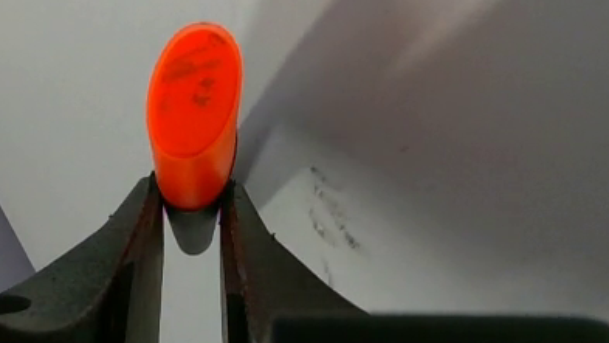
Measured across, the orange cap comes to 16 mm.
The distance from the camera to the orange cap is 107 mm.
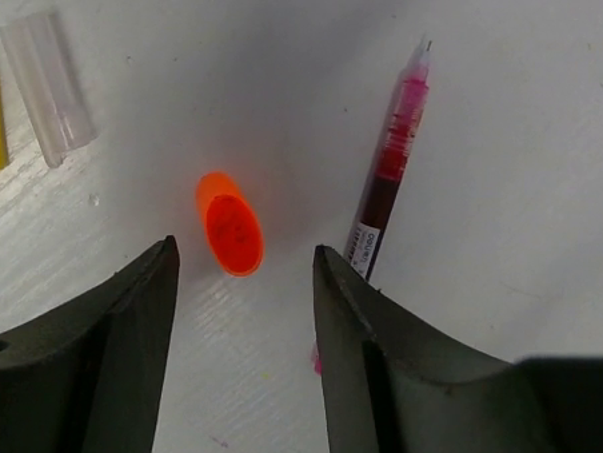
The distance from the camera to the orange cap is 151 mm.
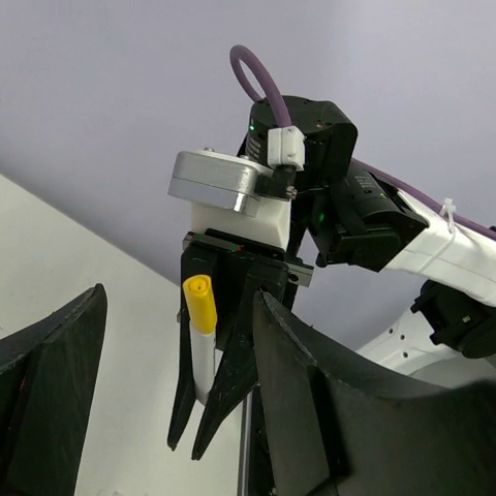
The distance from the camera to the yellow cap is 183 mm.
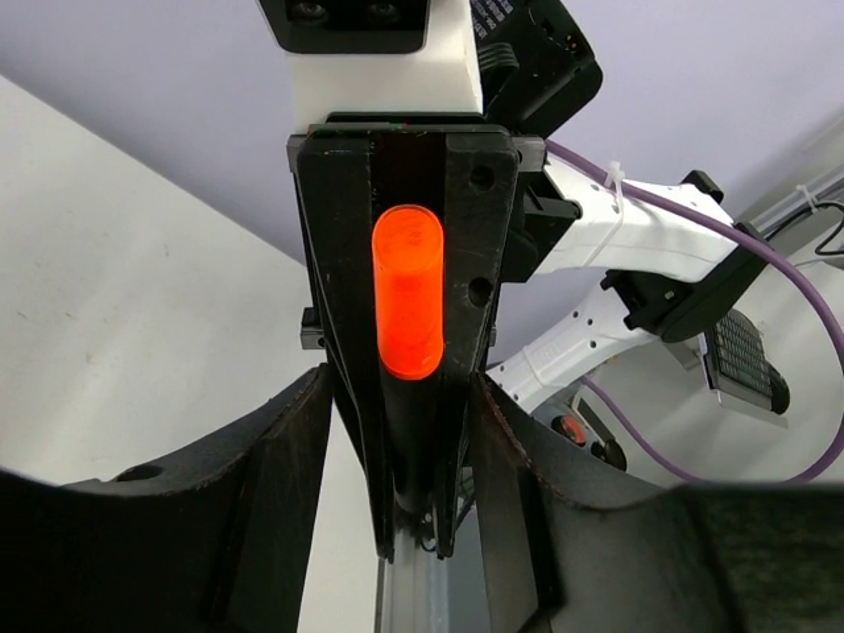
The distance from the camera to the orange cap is 109 mm.
